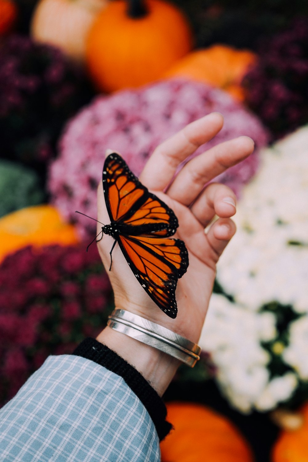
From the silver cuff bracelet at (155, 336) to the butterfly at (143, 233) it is 6.1 centimetres.
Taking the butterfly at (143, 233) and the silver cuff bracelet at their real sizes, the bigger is the butterfly.
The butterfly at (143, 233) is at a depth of 25.5 centimetres.
